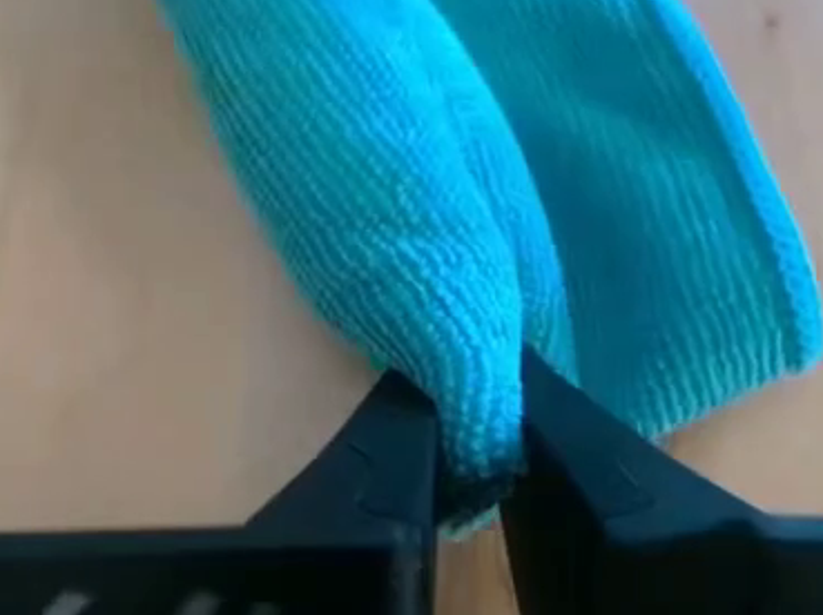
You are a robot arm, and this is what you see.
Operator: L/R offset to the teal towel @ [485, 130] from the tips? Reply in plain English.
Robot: Seen from the wrist camera, the teal towel @ [485, 130] is offset from the fingertips by 0.2in right.
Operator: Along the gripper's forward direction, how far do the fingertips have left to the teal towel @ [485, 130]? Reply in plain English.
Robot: In the gripper's forward direction, the gap from the tips to the teal towel @ [485, 130] measures 1.0in.
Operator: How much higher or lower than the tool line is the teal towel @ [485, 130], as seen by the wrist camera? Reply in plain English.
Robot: For the arm to point straight at the teal towel @ [485, 130], its up/down shift in the gripper's own frame is 1.3in up.
